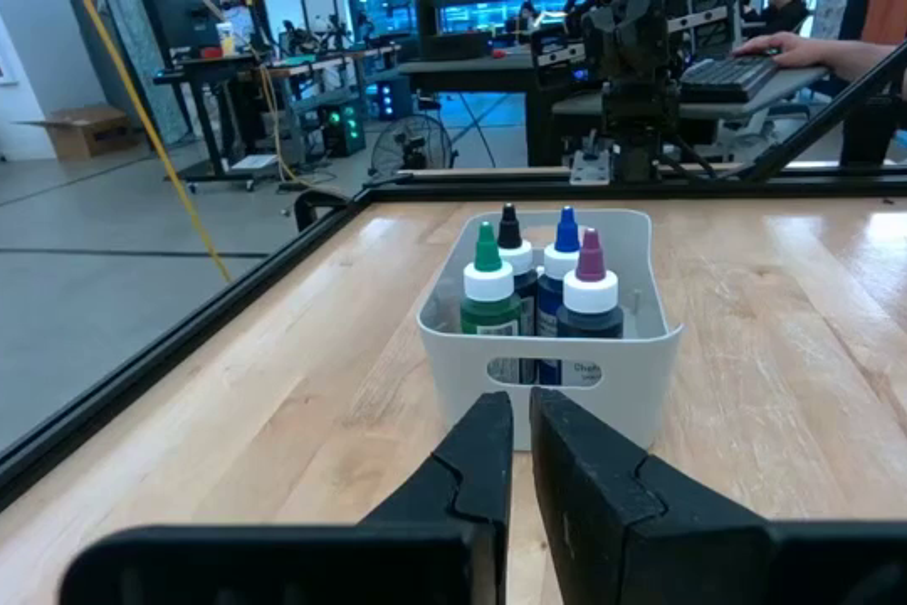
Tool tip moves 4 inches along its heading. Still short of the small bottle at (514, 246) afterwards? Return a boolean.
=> true
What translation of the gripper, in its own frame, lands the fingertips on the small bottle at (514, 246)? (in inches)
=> right: 0.8, down: 0.8, forward: 8.7
